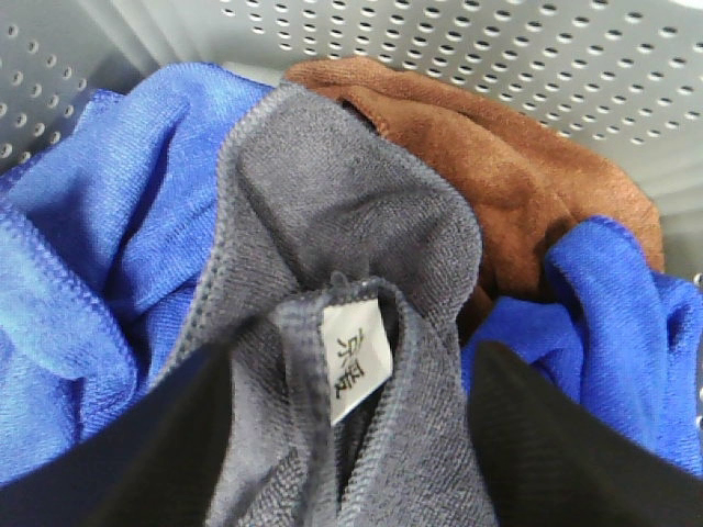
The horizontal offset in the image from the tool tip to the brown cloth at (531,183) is 7.4 centimeters right.
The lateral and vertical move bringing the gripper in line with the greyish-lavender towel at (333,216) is 0.4 centimeters left and 1.8 centimeters up.
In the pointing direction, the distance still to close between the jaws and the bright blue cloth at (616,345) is 4.3 centimeters.
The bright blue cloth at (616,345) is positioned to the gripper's right.
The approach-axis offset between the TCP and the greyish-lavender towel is 6.2 centimeters.
